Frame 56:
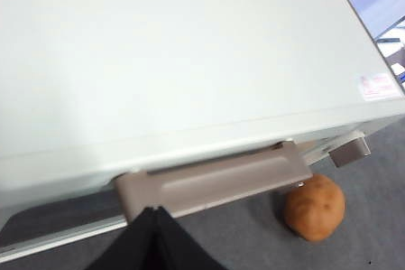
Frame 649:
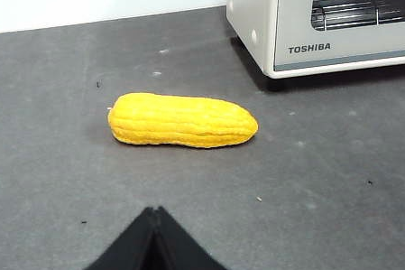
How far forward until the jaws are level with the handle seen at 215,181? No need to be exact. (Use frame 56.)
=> approximately 4 inches
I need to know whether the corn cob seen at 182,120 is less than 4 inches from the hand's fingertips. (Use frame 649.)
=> no
